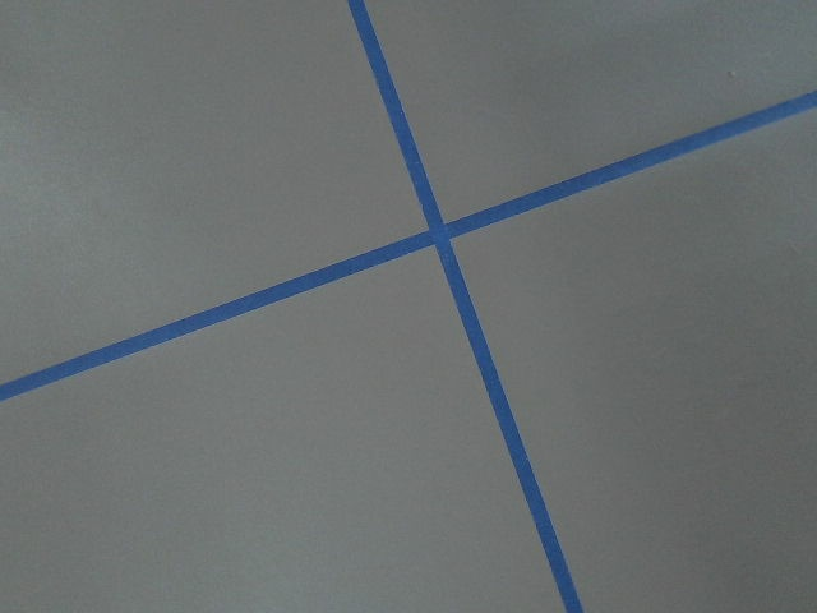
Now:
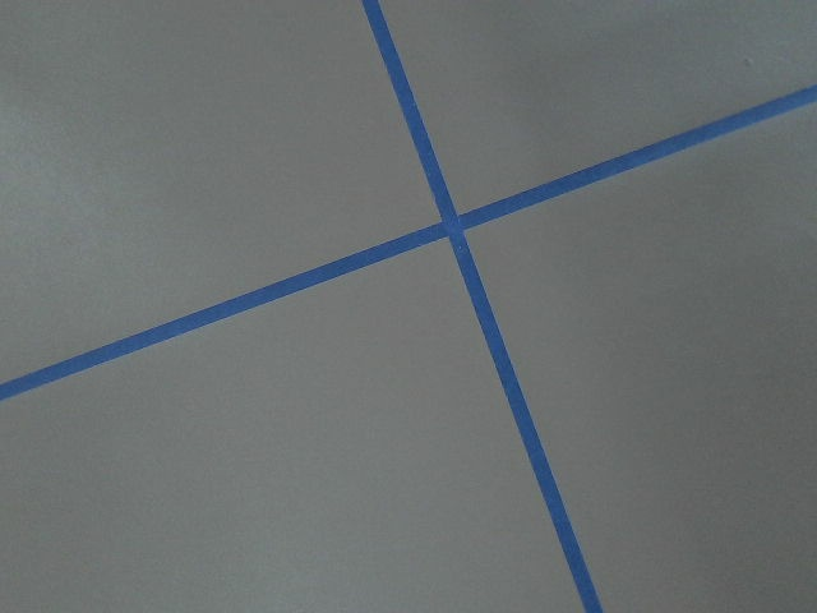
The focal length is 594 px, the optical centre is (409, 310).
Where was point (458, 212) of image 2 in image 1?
[445, 221]
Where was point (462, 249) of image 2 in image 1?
[449, 258]
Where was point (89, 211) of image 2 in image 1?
[78, 217]
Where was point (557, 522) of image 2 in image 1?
[540, 528]
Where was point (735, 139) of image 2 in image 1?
[718, 151]
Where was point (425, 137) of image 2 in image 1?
[412, 146]
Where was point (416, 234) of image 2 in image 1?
[403, 242]
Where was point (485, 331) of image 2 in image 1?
[471, 339]
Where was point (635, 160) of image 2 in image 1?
[619, 170]
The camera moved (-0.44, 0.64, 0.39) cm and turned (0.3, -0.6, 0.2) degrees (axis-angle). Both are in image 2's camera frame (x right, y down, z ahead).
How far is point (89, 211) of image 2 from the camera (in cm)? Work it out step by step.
Match in image 1: (78, 217)
Lens distortion: small
Without the rotation = (78, 217) rotated by (-0.3, 0.6, -0.2) degrees = (86, 222)
Disparity in y = 222 - 211 = 11 px
Pixels from centre = 222 - 310 = -88 px
Depth = (focal length * move down - pixels from centre * move ahead) / disparity = (594 * 0.64 - (-88) * 0.39) / 11 = (380.16 - (-34.32)) / 11 = 414.48 / 11 = 37.7 cm
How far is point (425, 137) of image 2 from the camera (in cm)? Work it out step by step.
Match in image 1: (412, 146)
Lens distortion: small
Without the rotation = (412, 146) rotated by (-0.3, 0.6, -0.2) degrees = (418, 149)
Disparity in y = 149 - 137 = 12 px
Pixels from centre = 149 - 310 = -161 px
Depth = (focal length * move down - pixels from centre * move ahead) / disparity = (594 * 0.64 - (-161) * 0.39) / 12 = (380.16 - (-62.79)) / 12 = 442.95 / 12 = 36.9 cm
